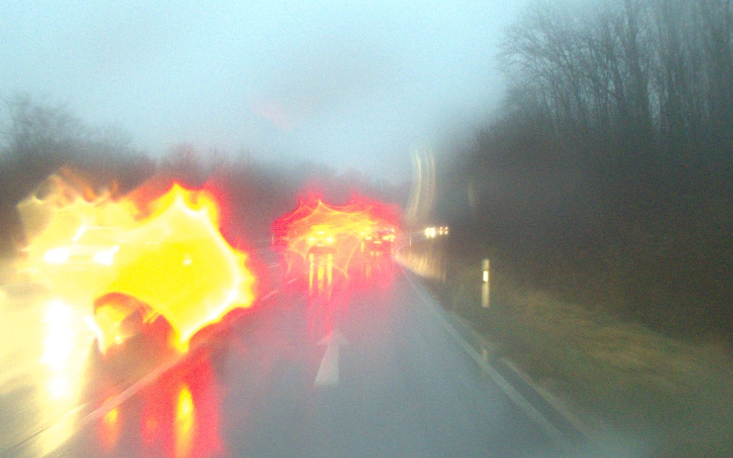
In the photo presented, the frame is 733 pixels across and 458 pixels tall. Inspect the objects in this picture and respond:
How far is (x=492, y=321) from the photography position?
14074 mm

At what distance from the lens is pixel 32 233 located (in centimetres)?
3798

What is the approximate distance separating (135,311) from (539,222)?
1010 inches

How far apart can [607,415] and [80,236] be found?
17.6m

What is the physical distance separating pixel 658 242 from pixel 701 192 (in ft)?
10.1

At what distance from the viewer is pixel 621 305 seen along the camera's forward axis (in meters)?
20.3

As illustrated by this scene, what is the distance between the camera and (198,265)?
454 inches

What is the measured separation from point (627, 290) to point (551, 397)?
13561 millimetres

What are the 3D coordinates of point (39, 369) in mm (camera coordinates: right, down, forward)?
(-3750, 1532, 9332)

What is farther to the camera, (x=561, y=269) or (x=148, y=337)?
(x=561, y=269)

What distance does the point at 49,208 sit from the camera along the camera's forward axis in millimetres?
42676

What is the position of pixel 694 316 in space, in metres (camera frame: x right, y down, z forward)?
(6.12, 1.57, 15.10)

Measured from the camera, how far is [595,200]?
2560 cm

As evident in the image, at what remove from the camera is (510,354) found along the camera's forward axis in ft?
34.0

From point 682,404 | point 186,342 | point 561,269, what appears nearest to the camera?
point 682,404

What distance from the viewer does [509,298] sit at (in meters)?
16.3

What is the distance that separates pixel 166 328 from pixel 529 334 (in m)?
5.32

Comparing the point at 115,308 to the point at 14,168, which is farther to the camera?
the point at 14,168

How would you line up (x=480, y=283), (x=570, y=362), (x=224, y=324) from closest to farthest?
1. (x=570, y=362)
2. (x=224, y=324)
3. (x=480, y=283)

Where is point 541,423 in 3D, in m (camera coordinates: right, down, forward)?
(1.47, 1.56, 6.84)

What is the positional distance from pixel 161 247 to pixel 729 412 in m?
7.55

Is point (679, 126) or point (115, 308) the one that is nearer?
point (115, 308)

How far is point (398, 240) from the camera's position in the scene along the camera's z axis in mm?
53246
